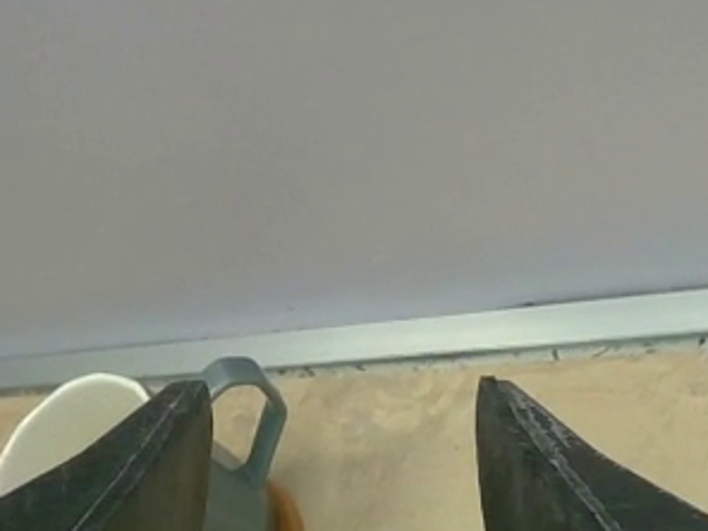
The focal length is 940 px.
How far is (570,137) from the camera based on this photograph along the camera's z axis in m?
0.36

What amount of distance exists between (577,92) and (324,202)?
0.427 ft

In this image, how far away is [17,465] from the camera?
377 mm

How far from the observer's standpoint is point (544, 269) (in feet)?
1.43

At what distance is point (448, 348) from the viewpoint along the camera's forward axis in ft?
1.52

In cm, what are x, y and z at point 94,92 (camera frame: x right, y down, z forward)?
(-10.4, -6.9, 37.7)

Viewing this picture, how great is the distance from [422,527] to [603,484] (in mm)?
325

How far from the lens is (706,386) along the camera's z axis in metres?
0.38

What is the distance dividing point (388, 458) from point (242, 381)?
10.1cm

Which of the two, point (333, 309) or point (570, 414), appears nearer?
point (570, 414)

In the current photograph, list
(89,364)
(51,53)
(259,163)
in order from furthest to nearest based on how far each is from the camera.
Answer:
1. (89,364)
2. (259,163)
3. (51,53)

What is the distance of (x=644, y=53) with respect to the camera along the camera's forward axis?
0.32m

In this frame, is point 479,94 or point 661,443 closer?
point 479,94

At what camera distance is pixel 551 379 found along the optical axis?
16.42 inches

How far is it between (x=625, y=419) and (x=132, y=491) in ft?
1.07

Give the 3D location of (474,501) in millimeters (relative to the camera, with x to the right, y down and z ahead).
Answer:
(52, 102, 404)

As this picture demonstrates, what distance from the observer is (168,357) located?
553 millimetres

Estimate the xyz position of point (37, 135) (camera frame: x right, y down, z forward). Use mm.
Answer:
(-138, -57, 409)

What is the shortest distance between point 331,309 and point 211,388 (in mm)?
147

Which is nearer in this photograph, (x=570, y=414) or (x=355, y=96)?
(x=355, y=96)

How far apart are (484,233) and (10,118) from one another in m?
0.21

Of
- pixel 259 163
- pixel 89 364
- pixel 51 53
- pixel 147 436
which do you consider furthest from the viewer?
pixel 89 364

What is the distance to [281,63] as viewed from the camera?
1.137 feet
